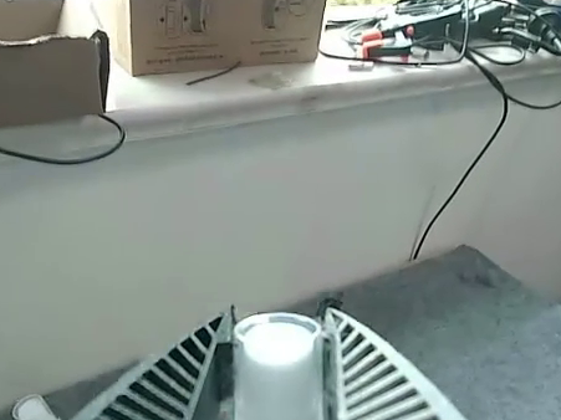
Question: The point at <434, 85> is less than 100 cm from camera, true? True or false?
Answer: True.

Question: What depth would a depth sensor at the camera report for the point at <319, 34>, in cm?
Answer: 55.0 cm.

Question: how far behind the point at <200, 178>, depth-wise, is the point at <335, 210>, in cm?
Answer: 12.5 cm.

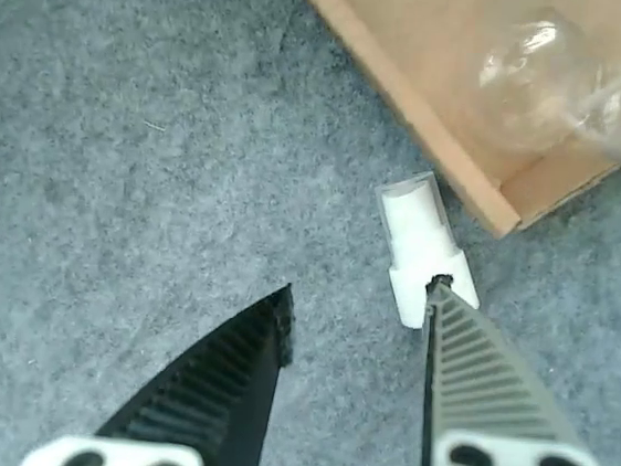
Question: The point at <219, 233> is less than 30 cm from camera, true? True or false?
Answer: True.

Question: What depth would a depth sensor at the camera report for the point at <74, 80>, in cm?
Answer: 16.1 cm.

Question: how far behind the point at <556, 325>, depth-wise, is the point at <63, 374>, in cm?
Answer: 2.8 cm.

